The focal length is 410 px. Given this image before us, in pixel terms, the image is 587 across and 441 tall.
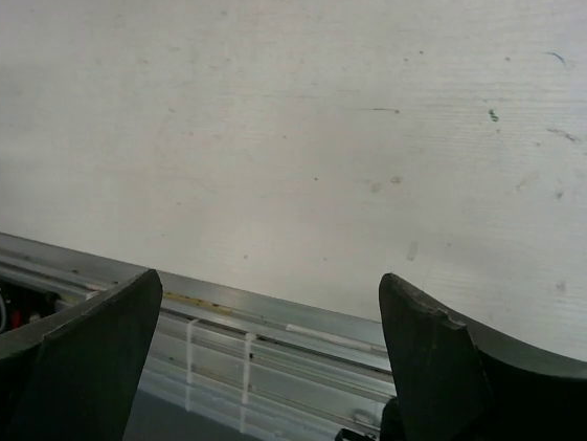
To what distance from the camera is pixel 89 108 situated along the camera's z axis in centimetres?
43.3

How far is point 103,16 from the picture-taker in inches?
16.25

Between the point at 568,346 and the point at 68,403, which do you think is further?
the point at 568,346

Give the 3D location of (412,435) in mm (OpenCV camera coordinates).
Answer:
(33, 60, 112)

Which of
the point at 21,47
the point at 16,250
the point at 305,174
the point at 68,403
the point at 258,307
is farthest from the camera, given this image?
the point at 16,250

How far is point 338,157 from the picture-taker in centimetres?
31.3

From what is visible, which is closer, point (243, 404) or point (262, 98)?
point (262, 98)

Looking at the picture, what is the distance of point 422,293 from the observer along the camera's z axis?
123 mm

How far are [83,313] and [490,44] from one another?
0.28 meters

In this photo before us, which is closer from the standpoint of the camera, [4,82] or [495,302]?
[495,302]

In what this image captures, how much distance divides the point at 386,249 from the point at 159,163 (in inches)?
9.09

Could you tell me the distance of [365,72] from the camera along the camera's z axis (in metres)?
0.30

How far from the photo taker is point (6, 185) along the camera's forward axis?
51.5 cm

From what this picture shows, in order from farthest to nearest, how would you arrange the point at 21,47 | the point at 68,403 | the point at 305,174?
the point at 21,47 → the point at 305,174 → the point at 68,403

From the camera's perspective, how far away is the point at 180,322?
0.40 meters

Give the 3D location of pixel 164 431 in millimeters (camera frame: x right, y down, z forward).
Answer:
(-138, 225, 423)

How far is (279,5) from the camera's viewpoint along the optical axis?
326mm

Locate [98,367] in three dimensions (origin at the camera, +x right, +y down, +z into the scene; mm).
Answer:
(-49, 37, 101)

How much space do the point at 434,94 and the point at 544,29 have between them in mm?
69

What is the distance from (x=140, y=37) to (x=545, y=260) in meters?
0.39

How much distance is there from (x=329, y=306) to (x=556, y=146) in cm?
18.8

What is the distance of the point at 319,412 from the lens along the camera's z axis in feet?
1.11

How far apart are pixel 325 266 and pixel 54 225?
345 mm
